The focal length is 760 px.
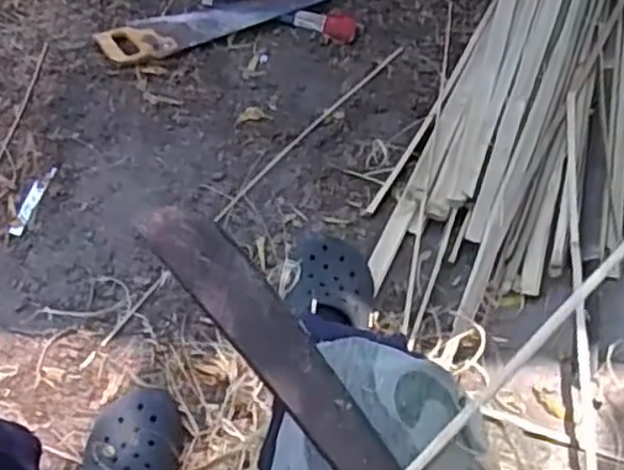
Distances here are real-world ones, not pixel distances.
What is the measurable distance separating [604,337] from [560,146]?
36.3cm

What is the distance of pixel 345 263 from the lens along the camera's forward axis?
1.087 m

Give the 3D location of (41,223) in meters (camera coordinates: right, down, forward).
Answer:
(-0.448, -0.018, 1.240)

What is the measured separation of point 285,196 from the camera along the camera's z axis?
1.308m

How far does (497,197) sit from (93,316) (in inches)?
26.65

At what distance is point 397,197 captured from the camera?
4.245 feet

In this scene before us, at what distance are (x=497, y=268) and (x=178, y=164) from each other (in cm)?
57.3

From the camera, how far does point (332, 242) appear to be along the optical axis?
3.620 ft

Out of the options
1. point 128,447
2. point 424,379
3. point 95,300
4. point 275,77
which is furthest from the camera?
point 275,77

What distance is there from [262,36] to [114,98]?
0.335 meters

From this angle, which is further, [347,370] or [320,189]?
[320,189]

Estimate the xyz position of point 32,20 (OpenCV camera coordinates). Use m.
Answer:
(-0.575, -0.442, 1.539)

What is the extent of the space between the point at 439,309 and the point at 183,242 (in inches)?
30.50

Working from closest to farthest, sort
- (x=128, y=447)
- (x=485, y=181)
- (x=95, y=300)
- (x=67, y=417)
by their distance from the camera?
(x=128, y=447) → (x=67, y=417) → (x=95, y=300) → (x=485, y=181)

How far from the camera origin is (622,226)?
48.83 inches

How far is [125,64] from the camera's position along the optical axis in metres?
1.490

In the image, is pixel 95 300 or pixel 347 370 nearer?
pixel 347 370

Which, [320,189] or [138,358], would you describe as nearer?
[138,358]

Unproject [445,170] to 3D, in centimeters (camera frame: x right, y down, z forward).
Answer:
(23.1, -11.1, 131.0)

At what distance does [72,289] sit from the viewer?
45.61 inches

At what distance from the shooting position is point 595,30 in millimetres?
1512

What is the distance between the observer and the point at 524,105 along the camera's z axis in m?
1.387

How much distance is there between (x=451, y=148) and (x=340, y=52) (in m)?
0.347
